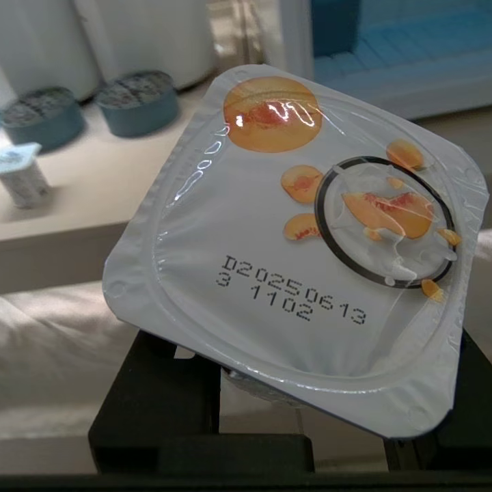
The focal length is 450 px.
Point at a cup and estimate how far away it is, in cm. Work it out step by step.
Position in the image: (18, 178)
Edge pixels: (8, 147), (21, 208)
Size in pixels = √((21 - 8)² + (208 - 147)²) = 62 px
True size ≈ 7.8 cm
Distance from the camera = focal length × true size / size in pixels = 450 × 7.8 / 62 = 56.6 cm
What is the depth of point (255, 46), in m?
0.80
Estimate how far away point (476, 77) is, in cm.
54.6
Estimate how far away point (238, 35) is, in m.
0.85
